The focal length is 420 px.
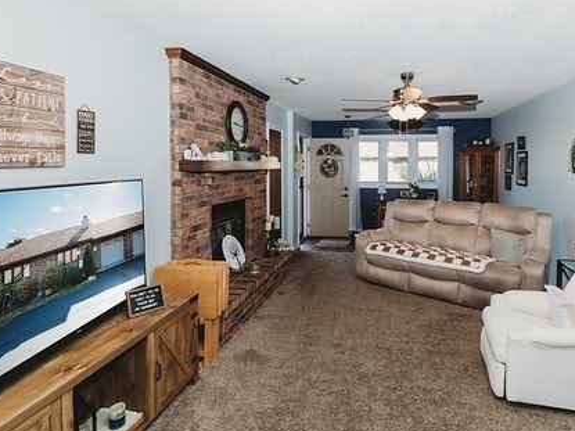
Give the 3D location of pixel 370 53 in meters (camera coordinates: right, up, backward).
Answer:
(0.66, 1.28, -3.26)

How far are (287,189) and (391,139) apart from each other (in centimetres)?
258

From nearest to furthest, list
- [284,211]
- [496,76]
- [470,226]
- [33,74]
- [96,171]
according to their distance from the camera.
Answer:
[33,74]
[96,171]
[496,76]
[470,226]
[284,211]

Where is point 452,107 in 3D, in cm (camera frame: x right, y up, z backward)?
(181, 119, -447)

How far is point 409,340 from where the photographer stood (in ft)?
11.1

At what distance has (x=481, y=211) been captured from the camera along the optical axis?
4.76 meters

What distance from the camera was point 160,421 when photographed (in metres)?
2.44

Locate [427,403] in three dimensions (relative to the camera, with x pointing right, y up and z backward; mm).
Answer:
(832, -1113, -2466)

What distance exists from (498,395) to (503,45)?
7.86 ft

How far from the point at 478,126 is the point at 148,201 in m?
6.40

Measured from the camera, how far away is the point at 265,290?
449 centimetres

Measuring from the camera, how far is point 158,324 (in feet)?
7.75

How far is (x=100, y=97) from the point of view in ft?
8.66

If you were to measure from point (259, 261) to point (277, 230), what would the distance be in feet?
2.61

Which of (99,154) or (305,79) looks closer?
(99,154)

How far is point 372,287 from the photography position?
489cm

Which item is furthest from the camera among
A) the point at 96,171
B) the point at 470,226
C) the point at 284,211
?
the point at 284,211

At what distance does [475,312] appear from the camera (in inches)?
158

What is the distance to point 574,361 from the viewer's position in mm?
2214

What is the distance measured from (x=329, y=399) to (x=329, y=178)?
5.95 meters

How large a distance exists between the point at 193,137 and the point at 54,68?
140 cm

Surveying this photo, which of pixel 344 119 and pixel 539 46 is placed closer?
pixel 539 46

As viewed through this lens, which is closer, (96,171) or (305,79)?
(96,171)
